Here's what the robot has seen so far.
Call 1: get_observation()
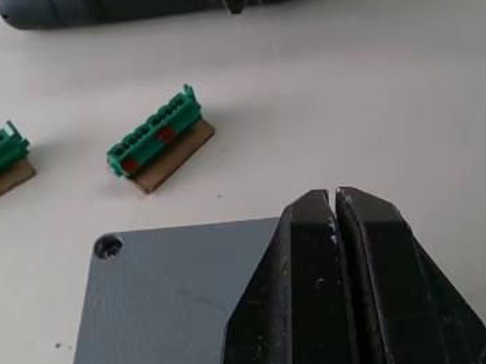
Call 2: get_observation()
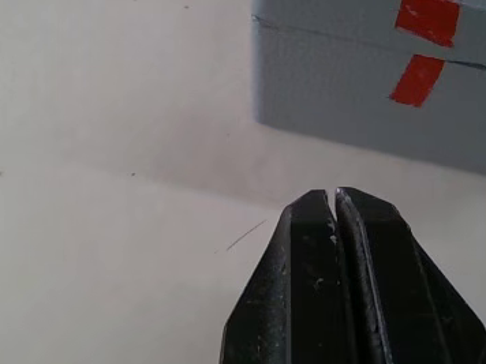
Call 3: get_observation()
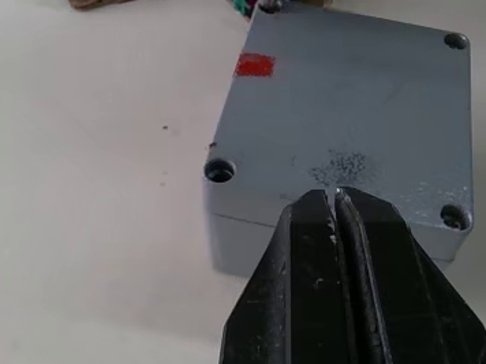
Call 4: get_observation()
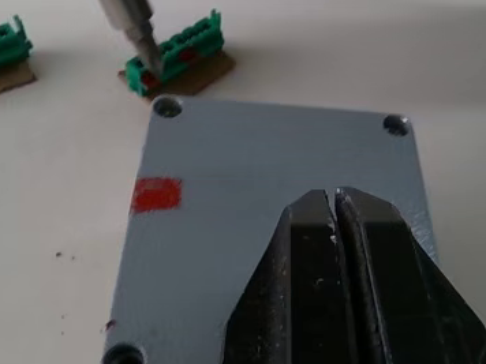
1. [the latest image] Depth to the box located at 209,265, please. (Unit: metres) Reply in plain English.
The box located at 209,265 appears at a camera distance of 0.122m.
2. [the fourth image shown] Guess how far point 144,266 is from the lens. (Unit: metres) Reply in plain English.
The camera is separated from point 144,266 by 0.121m.
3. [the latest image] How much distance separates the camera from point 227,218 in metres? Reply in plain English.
The depth of point 227,218 is 0.130m.
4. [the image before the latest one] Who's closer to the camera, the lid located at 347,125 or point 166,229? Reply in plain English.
The nearer to the camera, of the lid located at 347,125 and point 166,229, is the lid located at 347,125.
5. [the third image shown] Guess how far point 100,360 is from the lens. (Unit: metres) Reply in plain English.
The depth of point 100,360 is 0.173m.
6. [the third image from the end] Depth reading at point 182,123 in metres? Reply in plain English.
Measured from the camera, point 182,123 is 0.155m away.
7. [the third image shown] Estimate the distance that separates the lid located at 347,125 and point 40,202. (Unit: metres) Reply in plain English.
The lid located at 347,125 and point 40,202 sit about 0.118m from each other.
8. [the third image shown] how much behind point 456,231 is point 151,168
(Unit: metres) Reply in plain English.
With point 456,231 set to zero depth, point 151,168 sits at 0.076m.
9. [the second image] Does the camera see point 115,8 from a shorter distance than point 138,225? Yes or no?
No
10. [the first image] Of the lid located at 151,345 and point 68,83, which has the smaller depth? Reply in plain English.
Between point 68,83 and the lid located at 151,345, the nearer to the camera turns out to be the lid located at 151,345.
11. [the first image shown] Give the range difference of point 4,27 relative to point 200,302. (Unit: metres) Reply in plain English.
Taking point 200,302 as the reference, point 4,27 is farther away by 0.185m.
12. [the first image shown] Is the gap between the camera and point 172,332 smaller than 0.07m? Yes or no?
No
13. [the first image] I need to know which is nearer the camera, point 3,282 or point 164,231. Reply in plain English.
Between point 3,282 and point 164,231, the one that comes first in depth is point 164,231.
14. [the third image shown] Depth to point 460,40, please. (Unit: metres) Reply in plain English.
Measured from the camera, point 460,40 is 0.171m away.
